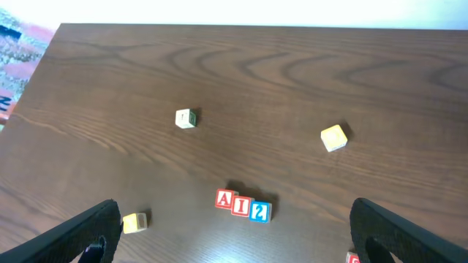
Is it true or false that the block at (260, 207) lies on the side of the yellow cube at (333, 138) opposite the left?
false

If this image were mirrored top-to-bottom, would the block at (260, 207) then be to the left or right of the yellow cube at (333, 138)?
left

